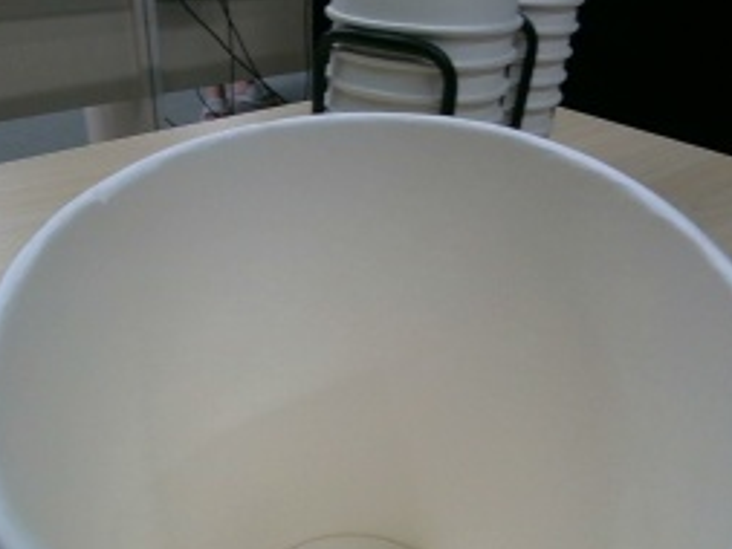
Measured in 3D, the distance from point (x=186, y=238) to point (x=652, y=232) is 72 mm.
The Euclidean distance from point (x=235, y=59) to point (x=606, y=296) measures 1841 mm.
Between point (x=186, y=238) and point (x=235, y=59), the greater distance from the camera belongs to point (x=235, y=59).
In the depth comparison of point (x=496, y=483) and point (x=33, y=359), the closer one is point (x=33, y=359).
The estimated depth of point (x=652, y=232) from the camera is 91 mm.
